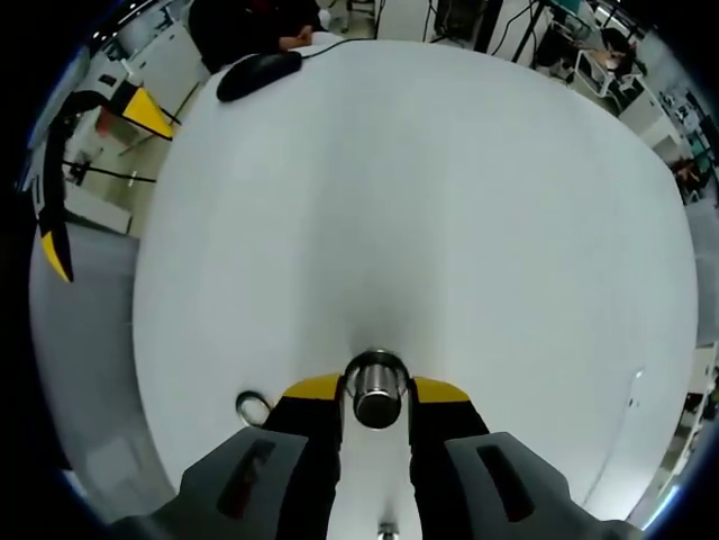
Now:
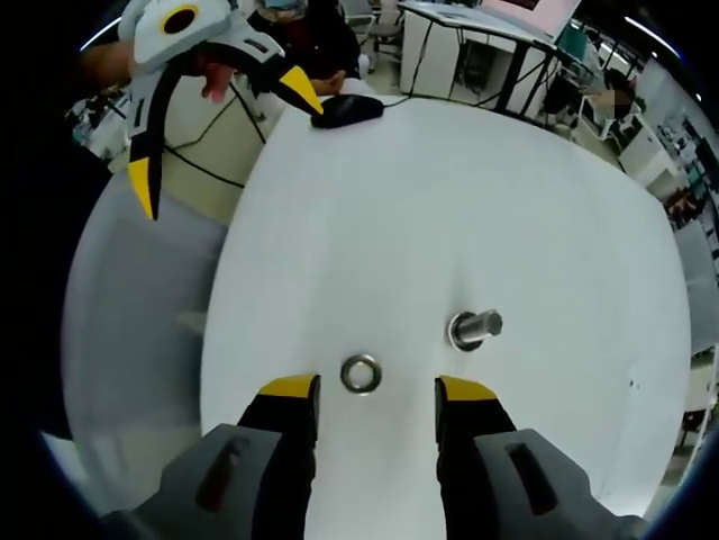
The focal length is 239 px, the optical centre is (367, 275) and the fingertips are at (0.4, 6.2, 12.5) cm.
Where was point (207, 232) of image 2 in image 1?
[123, 249]
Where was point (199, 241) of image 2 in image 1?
[116, 260]
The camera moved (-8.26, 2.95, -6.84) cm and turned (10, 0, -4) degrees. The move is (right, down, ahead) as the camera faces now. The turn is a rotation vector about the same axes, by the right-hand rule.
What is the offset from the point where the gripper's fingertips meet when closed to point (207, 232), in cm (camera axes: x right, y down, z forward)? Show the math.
Match in image 1: (123, 249)
Lens distortion: too large to triangulate
Depth by eye ≈ 23.3 cm
Right of the camera ≈ -19.0 cm
Down from the camera ≈ -5.1 cm
Offset = (right, down, depth) - fingertips = (-19.0, -5.1, 23.3) - (0.4, 6.2, 12.5) = (-19.4, -11.3, 10.8) cm
Would the fingertips close on that exact spot? no
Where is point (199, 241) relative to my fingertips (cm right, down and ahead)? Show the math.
Match in image 1: (116, 260)
Lens distortion: too large to triangulate
Depth by eye ≈ 22.5 cm
Right of the camera ≈ -19.5 cm
Down from the camera ≈ -3.9 cm
Offset = (right, down, depth) - fingertips = (-19.5, -3.9, 22.5) - (0.4, 6.2, 12.5) = (-19.9, -10.1, 10.0) cm
Would the fingertips close on that exact spot? no
